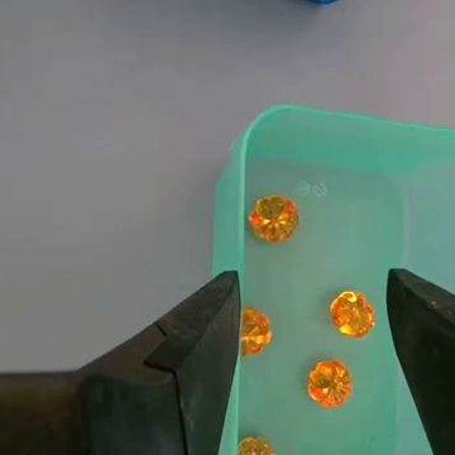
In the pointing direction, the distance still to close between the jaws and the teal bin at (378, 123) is 63 millimetres.
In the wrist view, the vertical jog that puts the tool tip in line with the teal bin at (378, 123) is 38 millimetres up.
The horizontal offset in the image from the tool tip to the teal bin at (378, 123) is 29 millimetres to the right.
